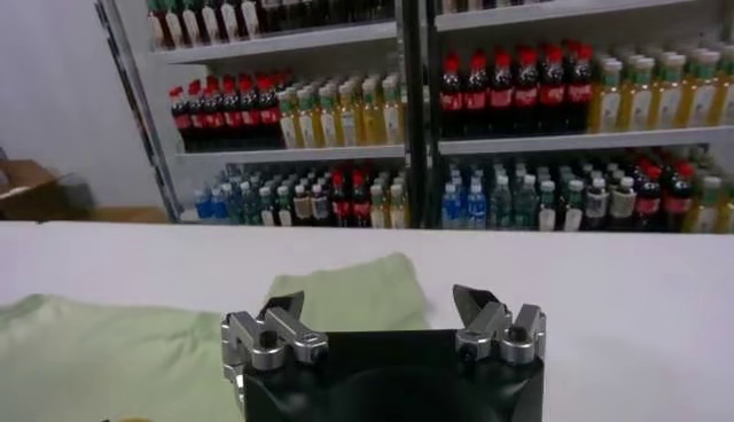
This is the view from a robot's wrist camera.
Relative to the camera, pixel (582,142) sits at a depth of 108.0 cm.
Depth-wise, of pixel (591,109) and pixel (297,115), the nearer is pixel (591,109).
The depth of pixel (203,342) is 38.7 cm.
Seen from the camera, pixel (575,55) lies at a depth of 105.4 cm.
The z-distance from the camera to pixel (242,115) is 132.1 cm.
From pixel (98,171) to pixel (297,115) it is 185.5 cm.
